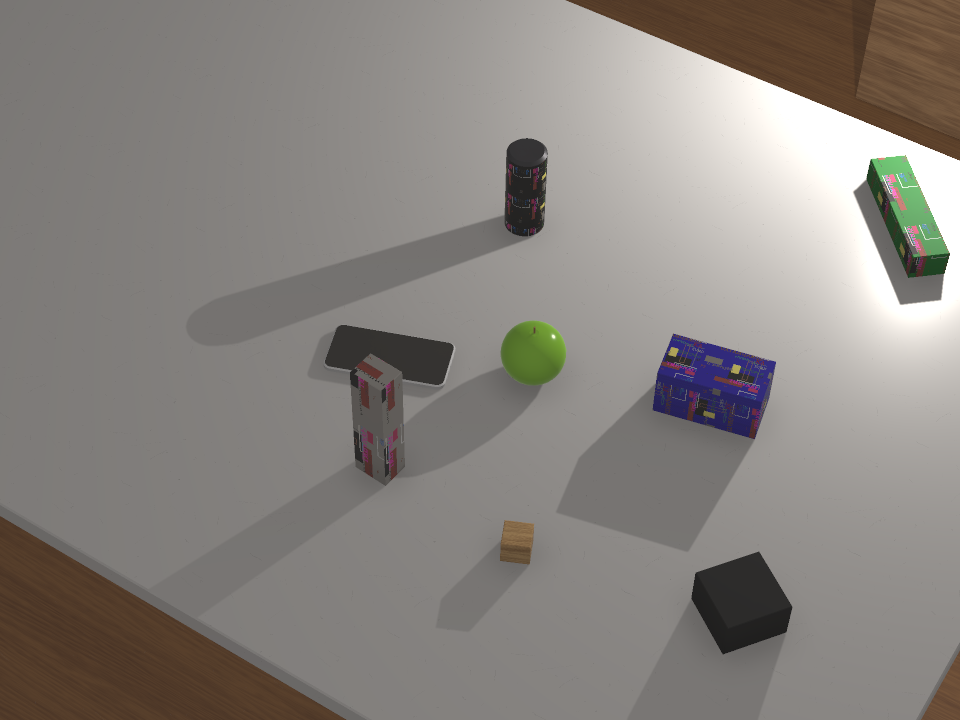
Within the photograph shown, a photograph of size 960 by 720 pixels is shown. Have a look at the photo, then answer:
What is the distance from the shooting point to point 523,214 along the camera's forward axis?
98.34 inches

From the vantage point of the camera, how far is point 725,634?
2.08m

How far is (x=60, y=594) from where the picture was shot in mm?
3201

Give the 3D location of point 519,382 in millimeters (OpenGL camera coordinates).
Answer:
(48, -28, -2346)

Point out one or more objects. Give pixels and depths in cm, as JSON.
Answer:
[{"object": "phone", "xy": [394, 349], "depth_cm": 238.9}]

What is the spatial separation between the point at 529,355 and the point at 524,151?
0.29 metres

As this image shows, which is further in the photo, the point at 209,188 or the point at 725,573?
the point at 209,188

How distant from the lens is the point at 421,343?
7.862 ft

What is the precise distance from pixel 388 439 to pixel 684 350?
383mm

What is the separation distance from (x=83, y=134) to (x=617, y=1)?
1.88 meters

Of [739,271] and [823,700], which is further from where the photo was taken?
[739,271]

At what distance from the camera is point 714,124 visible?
8.803ft

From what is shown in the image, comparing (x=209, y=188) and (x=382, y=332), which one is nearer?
(x=382, y=332)

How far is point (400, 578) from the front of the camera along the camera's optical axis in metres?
2.17

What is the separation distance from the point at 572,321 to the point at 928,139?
1782 millimetres

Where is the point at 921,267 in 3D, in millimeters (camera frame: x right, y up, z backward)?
(573, 120, -2479)

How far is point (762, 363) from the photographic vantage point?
2.30m

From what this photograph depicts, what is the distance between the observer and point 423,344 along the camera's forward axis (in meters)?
2.40
